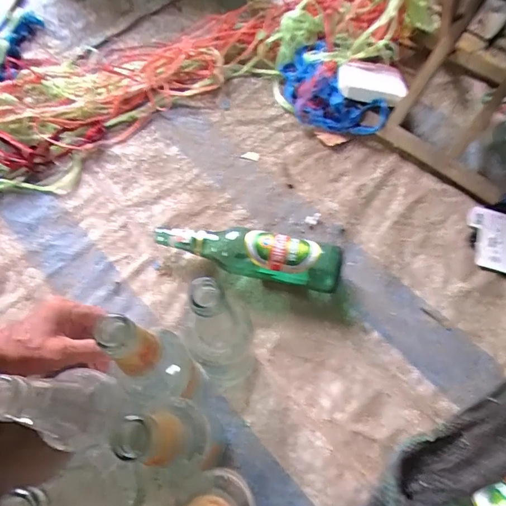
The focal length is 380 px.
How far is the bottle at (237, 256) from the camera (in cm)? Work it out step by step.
Edges: (154, 231), (341, 269)
Physical span ~ 26.7 cm
Apparent span = sqrt((341 - 154)**2 + (269 - 231)**2) = 191 px
Distance from the camera = focal length * physical span / apparent span = 380 * 26.7 / 191 = 53.1 cm
